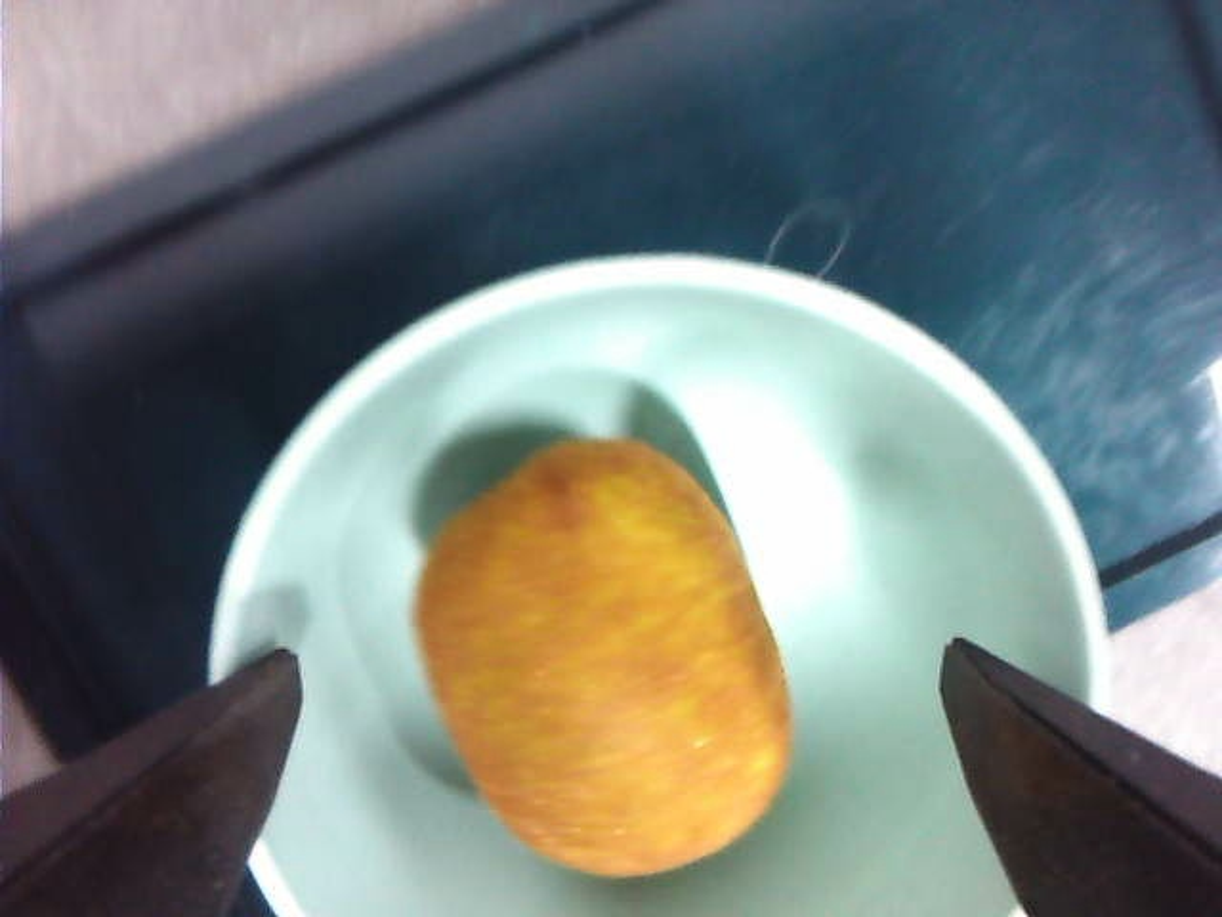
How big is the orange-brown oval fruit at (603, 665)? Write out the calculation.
Physical size ≈ 7.0 cm
Edge pixels: (527, 463), (679, 865)
Size in pixels = sqrt((679 - 527)^2 + (865 - 463)^2) = 430 px
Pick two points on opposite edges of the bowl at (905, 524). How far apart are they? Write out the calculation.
Physical size ≈ 12.7 cm
Edge pixels: (222, 586), (1095, 586)
Size in pixels = 1095 - 222 = 873 px
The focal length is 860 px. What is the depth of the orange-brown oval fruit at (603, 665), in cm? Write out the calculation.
Depth = focal length * physical size / size in pixels = 860 * 7.0 / 430 = 14.0 cm
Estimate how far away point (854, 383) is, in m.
0.152
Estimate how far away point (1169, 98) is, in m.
0.179
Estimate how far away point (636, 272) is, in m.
0.119
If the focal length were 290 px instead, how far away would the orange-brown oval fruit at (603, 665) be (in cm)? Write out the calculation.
Depth = focal length * physical size / size in pixels = 290 * 7.0 / 430 = 4.7 cm
